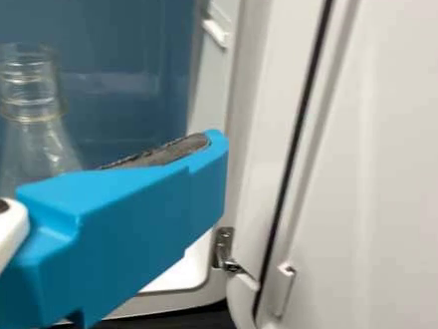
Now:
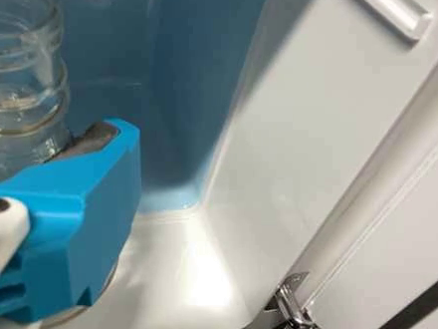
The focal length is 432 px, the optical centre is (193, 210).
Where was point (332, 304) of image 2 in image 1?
[243, 243]
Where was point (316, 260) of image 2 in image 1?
[231, 213]
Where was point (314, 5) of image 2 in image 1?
[204, 48]
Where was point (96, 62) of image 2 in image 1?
[123, 124]
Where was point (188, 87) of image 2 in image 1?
[173, 126]
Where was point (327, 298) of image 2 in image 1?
[240, 240]
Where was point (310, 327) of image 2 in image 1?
[236, 268]
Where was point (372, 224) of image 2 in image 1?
[246, 171]
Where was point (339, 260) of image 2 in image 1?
[240, 206]
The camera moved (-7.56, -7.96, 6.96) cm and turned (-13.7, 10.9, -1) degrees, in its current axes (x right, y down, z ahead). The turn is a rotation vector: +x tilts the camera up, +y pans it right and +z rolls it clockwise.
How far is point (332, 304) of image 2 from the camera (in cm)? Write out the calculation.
In image 1: (243, 243)
Lens distortion: small
Corrected for the turn = (243, 243) rotated by (13.7, -10.9, 1) degrees = (161, 139)
Disparity in x = 161 - 332 = -171 px
Pixels from centre = 161 - 193 = -32 px
Depth = (focal length · move right - pixels from centre · move ahead) / disparity = (432 · (-7.56) - (-32) · 6.96) / (-171) = (-3265.92 - (-222.72)) / (-171) = -3043.2 / (-171) = 17.8 cm
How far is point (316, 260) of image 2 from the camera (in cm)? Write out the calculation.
In image 1: (231, 213)
Lens distortion: small
Corrected for the turn = (231, 213) rotated by (13.7, -10.9, 1) degrees = (149, 107)
Disparity in x = 149 - 316 = -167 px
Pixels from centre = 149 - 193 = -44 px
Depth = (focal length · move right - pixels from centre · move ahead) / disparity = (432 · (-7.56) - (-44) · 6.96) / (-167) = (-3265.92 - (-306.24)) / (-167) = -2959.68 / (-167) = 17.7 cm
